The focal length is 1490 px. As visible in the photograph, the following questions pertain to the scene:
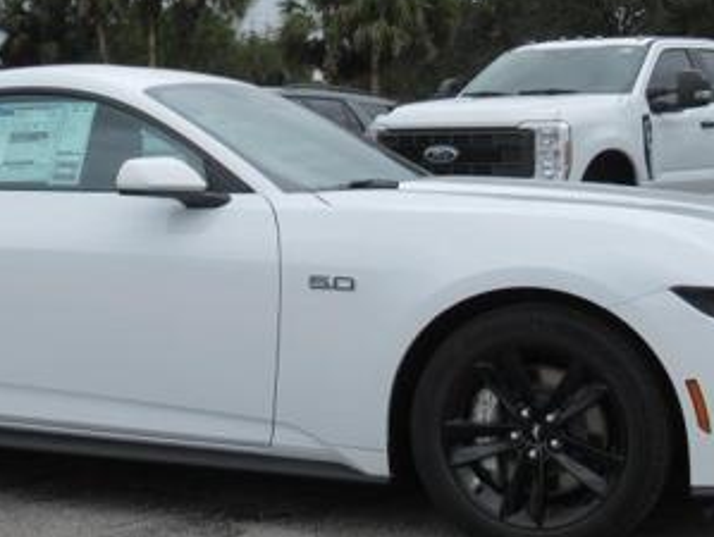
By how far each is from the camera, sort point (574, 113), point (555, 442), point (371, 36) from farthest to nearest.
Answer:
point (371, 36), point (574, 113), point (555, 442)

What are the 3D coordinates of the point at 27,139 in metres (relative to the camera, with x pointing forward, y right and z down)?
(5.00, -1.12, -0.44)

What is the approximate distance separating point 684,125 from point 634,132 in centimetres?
93

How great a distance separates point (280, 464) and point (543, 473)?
2.65 feet

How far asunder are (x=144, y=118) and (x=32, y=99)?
46 centimetres

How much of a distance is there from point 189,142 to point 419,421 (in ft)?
3.83

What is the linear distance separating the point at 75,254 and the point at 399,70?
36.7m

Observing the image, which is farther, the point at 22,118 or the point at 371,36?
the point at 371,36

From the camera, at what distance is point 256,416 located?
4.57 meters

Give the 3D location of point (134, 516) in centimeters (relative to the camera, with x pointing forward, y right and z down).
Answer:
(484, -72, 80)

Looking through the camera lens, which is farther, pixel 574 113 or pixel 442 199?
pixel 574 113

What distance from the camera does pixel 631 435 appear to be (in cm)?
419

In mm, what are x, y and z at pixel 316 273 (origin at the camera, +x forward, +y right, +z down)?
(4473, -122, 14)

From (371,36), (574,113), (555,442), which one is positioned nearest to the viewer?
(555,442)

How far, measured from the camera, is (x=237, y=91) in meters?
5.49

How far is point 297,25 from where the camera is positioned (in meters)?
40.3

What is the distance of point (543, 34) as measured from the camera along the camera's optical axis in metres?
41.6

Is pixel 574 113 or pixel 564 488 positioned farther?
pixel 574 113

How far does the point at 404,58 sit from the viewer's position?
40193 mm

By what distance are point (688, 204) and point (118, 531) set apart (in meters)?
2.06

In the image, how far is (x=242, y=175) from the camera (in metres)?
4.69

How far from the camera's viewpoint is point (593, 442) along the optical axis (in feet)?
14.1

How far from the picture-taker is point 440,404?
4358mm
